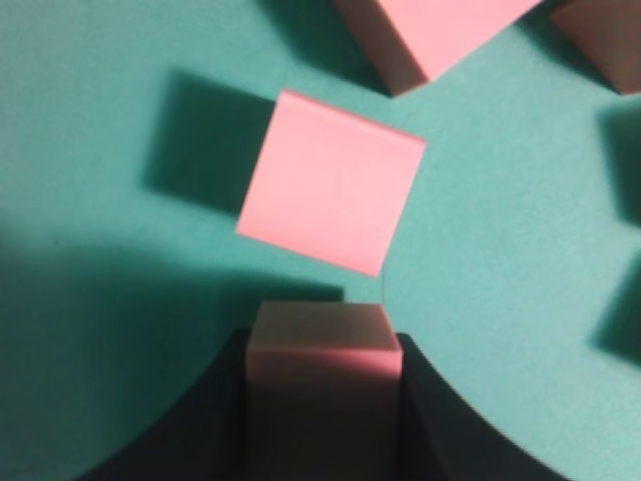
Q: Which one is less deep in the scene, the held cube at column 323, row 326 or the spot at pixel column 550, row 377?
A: the held cube at column 323, row 326
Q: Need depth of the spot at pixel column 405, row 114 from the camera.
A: 13.1 cm
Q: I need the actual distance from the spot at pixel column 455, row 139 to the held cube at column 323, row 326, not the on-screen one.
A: 6.3 cm
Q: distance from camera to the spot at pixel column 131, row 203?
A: 12.6 cm
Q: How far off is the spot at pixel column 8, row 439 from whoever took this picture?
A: 13.0 cm
